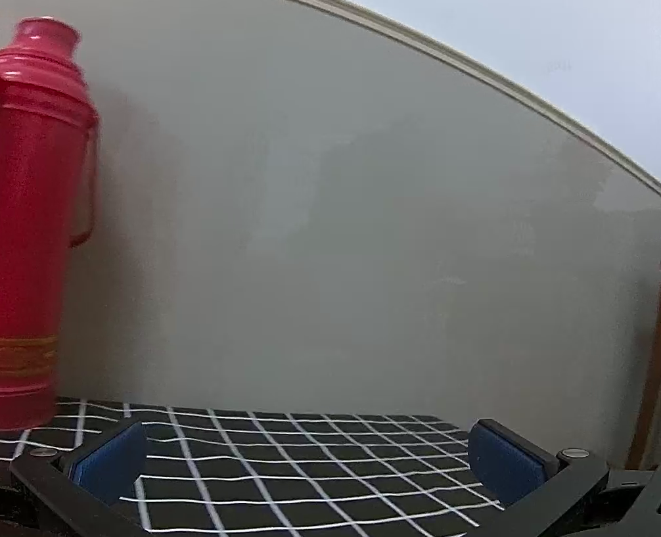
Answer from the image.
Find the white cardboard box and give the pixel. The camera can't see the white cardboard box from here.
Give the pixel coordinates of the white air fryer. No white air fryer in view, so I can't say.
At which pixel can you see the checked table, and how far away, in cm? [310, 482], 36.8 centimetres
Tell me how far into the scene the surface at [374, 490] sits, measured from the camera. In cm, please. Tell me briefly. About 37.1 centimetres.
